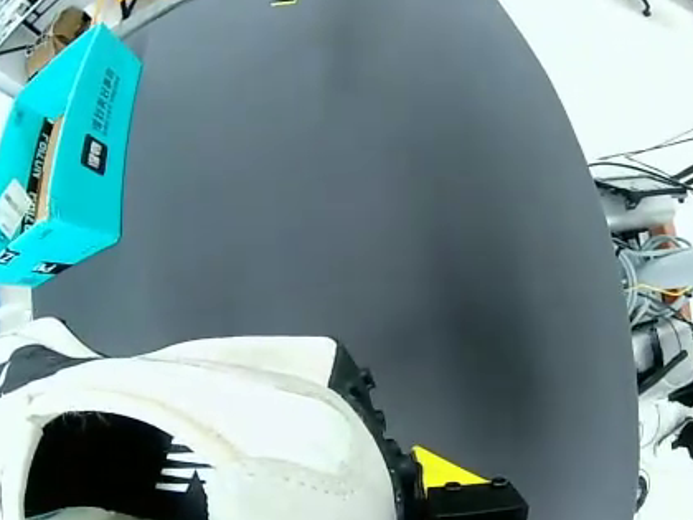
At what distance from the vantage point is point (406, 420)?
365mm

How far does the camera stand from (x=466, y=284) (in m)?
0.387

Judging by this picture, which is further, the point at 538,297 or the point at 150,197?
the point at 150,197

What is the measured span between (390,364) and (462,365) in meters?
0.085

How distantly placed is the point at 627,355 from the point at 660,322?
654 mm

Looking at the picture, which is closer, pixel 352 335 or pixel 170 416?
pixel 170 416

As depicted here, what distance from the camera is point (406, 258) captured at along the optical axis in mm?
402

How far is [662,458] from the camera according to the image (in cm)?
82.2

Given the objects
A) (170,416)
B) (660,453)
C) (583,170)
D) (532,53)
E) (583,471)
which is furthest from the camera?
(660,453)

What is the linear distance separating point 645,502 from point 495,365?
1.447 meters

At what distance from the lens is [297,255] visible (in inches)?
16.50

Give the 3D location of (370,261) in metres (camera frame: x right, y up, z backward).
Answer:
(0.028, -0.002, -0.406)

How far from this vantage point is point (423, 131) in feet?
1.417

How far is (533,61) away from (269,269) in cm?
51.4

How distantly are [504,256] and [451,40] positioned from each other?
0.361 meters

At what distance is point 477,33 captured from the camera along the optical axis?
46.1 cm

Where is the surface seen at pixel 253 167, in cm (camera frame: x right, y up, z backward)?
(-12.6, 12.8, -45.2)

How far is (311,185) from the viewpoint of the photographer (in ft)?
1.427

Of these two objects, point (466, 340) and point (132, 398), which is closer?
point (132, 398)

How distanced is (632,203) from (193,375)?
112.2 cm

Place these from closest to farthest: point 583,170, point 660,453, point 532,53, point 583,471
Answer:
point 583,471 < point 583,170 < point 532,53 < point 660,453

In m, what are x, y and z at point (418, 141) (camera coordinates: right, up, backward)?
(0.089, 0.157, -0.430)

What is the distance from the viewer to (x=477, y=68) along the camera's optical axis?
17.53 inches
